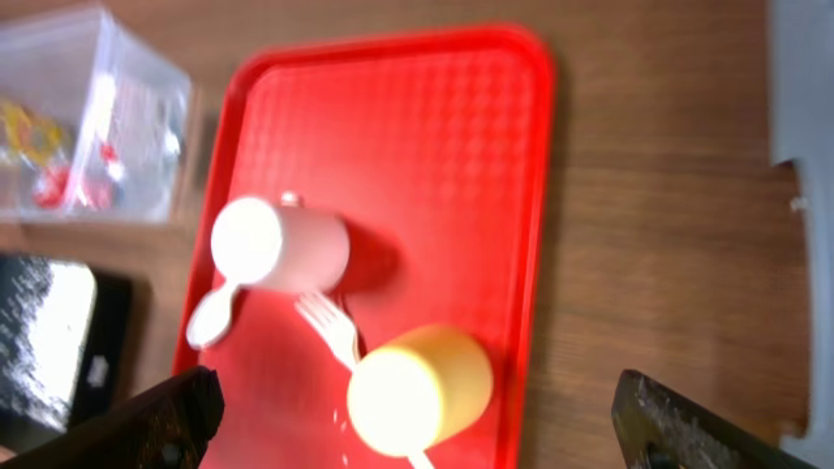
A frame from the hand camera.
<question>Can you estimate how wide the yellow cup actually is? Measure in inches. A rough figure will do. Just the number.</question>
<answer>2</answer>
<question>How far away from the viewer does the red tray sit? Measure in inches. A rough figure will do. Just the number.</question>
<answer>14</answer>
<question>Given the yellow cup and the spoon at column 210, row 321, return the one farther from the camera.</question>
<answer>spoon</answer>
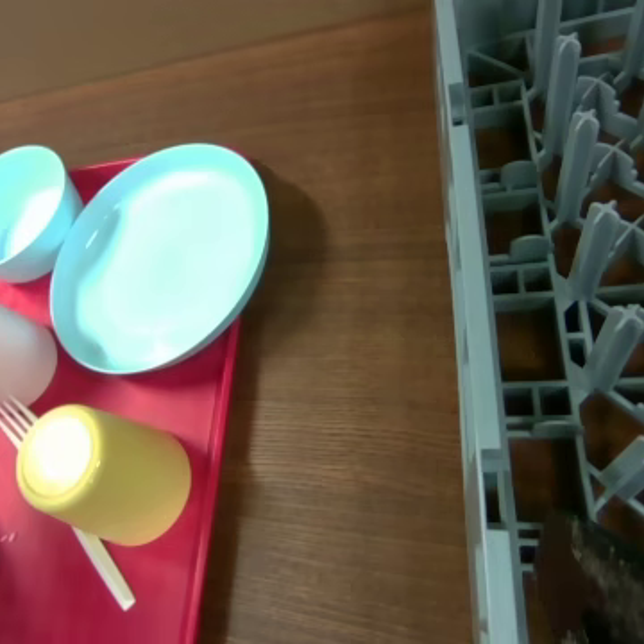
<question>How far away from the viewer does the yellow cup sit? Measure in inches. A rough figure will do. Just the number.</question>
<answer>12</answer>
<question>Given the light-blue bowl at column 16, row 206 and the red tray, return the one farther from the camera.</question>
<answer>light-blue bowl</answer>
